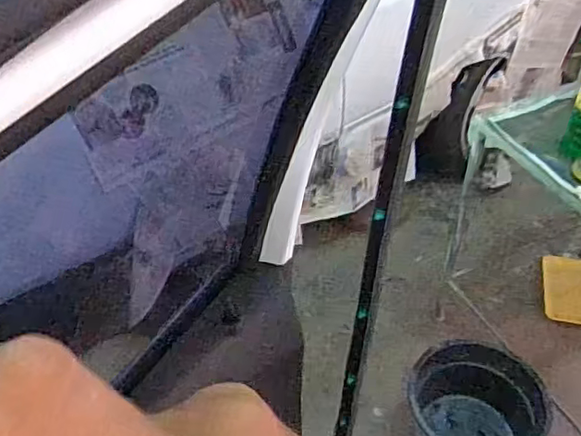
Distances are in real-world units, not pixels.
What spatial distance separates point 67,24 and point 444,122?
2.325m

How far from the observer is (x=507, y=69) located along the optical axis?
87.69 inches

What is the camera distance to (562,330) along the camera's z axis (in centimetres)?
191.7

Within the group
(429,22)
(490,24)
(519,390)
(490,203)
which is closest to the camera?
(429,22)

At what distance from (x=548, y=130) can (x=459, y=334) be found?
746mm

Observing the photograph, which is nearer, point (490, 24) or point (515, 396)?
point (515, 396)

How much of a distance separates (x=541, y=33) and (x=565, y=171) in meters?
1.289

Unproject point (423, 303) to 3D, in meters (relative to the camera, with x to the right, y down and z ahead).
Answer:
(0.427, 0.274, 1.841)

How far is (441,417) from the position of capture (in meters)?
1.547

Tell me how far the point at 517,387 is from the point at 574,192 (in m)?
0.559

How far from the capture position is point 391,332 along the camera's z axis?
1903mm

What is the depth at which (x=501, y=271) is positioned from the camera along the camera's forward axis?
2192 millimetres

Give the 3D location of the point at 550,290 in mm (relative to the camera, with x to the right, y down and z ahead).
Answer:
(963, 268, 2115)

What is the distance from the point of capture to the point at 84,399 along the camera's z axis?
94 mm

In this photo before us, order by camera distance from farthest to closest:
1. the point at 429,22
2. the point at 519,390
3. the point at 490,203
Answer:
the point at 490,203
the point at 519,390
the point at 429,22

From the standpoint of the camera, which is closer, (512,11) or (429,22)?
(429,22)

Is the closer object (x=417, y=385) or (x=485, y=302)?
(x=417, y=385)

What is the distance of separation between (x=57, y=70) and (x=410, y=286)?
1.803 meters

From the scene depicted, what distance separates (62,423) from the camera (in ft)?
0.299

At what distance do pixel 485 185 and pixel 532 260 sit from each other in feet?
1.317

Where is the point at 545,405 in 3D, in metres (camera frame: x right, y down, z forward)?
(0.614, 0.452, 1.377)

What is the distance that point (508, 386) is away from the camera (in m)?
1.473

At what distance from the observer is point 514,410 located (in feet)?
4.834
